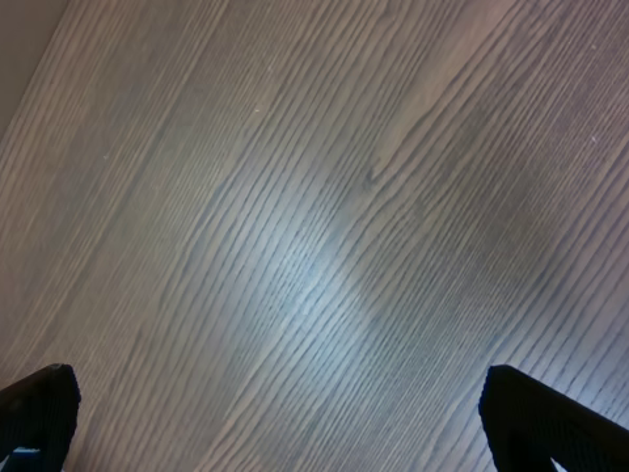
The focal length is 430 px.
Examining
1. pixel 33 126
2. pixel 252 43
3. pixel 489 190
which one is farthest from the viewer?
pixel 33 126

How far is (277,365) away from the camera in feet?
1.31

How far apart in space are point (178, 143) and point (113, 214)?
10.1cm

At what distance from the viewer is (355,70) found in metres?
0.39

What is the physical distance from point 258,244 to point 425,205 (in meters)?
0.15

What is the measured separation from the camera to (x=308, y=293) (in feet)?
1.30

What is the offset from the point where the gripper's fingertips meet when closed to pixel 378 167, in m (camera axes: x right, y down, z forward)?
(0.066, -0.096, 0.296)

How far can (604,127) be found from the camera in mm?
369

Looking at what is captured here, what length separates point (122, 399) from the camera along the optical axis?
1.379 ft

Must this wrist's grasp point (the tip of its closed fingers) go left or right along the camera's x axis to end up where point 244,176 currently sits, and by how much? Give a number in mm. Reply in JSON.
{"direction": "left", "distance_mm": 59}

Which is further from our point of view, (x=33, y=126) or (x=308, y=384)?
(x=33, y=126)

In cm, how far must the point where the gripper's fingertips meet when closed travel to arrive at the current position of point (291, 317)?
30.8

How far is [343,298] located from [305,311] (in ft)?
0.12

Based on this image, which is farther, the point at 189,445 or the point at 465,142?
the point at 189,445

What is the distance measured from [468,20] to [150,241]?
35.9 centimetres

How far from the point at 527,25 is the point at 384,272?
0.793 ft

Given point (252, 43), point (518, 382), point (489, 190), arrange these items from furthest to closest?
point (252, 43) → point (489, 190) → point (518, 382)

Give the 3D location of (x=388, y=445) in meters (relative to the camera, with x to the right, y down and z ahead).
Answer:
(0.065, 0.187, 0.388)

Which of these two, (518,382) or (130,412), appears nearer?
(518,382)

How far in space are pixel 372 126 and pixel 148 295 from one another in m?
0.27

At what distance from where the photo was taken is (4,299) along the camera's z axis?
43.8 cm

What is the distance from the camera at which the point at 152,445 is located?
0.42 m

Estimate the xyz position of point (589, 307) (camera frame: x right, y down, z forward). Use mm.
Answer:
(223, 58, 369)

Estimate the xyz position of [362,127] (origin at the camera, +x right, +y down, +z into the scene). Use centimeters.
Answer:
(4.2, -9.8, 39.2)

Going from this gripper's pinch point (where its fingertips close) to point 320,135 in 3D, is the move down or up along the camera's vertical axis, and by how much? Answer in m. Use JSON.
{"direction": "up", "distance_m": 0.128}

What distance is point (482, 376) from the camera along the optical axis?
14.91 inches

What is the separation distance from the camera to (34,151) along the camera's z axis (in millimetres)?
434
